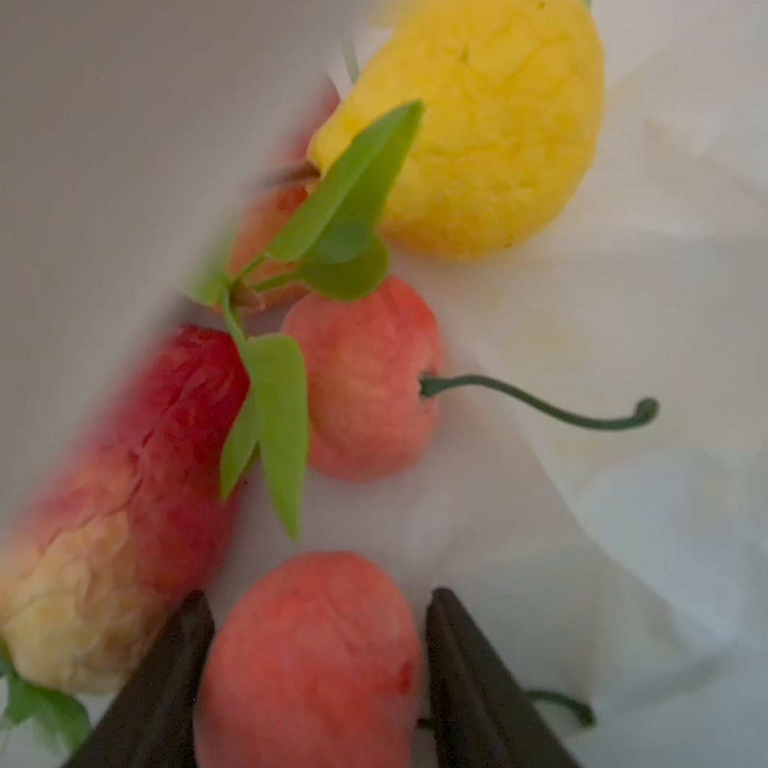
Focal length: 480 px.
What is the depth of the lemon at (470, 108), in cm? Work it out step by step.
Actual size ≈ 5.1 cm
Edges: (385, 44), (576, 188)
Size in pixels = √((576 − 385)² + (188 − 44)²) = 239 px
Depth = focal length × actual size ÷ size in pixels = 480 × 5.1 ÷ 239 = 10.2 cm
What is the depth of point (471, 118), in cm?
9.8
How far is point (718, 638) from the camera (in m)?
0.086
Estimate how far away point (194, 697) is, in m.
0.080
